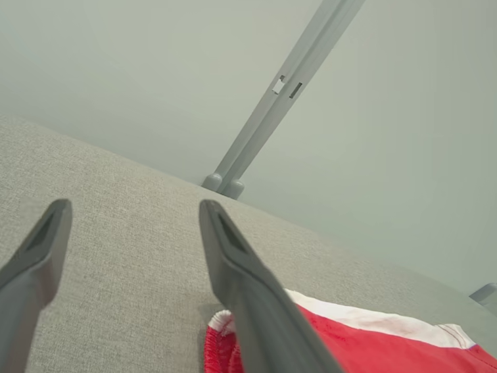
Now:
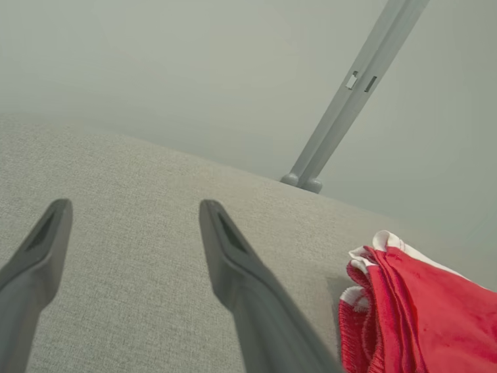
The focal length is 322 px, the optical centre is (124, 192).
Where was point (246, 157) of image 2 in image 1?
[172, 154]
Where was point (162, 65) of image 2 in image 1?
[87, 46]
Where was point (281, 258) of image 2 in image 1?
[179, 281]
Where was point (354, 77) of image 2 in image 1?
[281, 82]
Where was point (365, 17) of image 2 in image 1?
[295, 21]
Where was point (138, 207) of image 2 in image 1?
[18, 215]
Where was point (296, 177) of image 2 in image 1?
[220, 178]
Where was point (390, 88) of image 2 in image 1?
[313, 96]
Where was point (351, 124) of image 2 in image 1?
[274, 128]
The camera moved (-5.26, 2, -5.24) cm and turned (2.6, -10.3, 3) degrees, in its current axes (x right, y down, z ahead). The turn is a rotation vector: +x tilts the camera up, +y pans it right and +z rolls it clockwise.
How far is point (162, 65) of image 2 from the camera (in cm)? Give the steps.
Same point in image 1: (87, 46)
Lens distortion: small
Without the rotation = (87, 46) rotated by (-2.6, 10.3, -3) degrees = (138, 65)
Disparity in x = 138 - 162 = -24 px
Pixels from centre = 138 - 124 = 14 px
Depth = (focal length * move right - pixels from centre * move ahead) / disparity = (322 * (-5.26) - 14 * (-5.24)) / (-24) = (-1693.72 - (-73.36)) / (-24) = -1620.36 / (-24) = 67.5 cm
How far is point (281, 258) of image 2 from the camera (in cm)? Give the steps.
Same point in image 1: (179, 281)
Lens distortion: small
Without the rotation = (179, 281) rotated by (-2.6, 10.3, -3) degrees = (248, 297)
Disparity in y = 297 - 258 = 39 px
Pixels from centre = 297 - 192 = 105 px
Depth = (focal length * move down - pixels from centre * move ahead) / disparity = (322 * 2 - 105 * (-5.24)) / 39 = (644 - (-550.2)) / 39 = 1194.2 / 39 = 30.6 cm
